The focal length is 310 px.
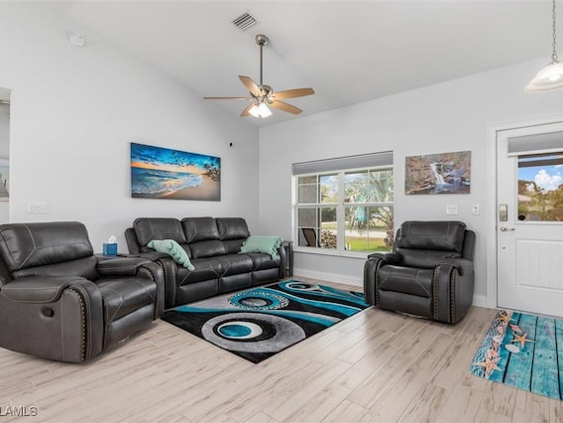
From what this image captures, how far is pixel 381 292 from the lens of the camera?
337 centimetres

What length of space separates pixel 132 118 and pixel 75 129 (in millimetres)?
727

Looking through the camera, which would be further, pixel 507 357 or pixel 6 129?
pixel 6 129

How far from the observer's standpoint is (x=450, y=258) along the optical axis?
3288mm

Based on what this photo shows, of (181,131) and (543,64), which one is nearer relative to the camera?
(543,64)

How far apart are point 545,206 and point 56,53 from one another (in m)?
5.82

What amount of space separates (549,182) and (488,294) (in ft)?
4.60

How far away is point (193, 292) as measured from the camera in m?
3.65

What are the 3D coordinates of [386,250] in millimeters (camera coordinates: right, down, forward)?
(1569, 585, 4593)

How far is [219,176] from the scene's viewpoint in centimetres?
537

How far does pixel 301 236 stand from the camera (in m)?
5.58

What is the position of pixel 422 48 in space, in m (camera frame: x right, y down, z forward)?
(1.56, -1.79, 3.37)

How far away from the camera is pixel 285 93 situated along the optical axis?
3.30 meters

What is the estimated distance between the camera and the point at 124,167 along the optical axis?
4.24 m

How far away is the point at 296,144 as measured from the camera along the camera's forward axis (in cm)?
549

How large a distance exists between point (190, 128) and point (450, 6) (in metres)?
3.76

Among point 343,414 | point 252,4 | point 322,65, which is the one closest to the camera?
point 343,414

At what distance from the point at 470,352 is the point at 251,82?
3.08 metres

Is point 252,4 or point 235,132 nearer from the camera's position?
point 252,4

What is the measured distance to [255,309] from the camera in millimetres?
3419

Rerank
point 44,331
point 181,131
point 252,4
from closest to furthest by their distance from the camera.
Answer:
point 44,331, point 252,4, point 181,131

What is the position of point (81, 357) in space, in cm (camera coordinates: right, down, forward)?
(-139, 102, 217)

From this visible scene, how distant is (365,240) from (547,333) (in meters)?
2.37
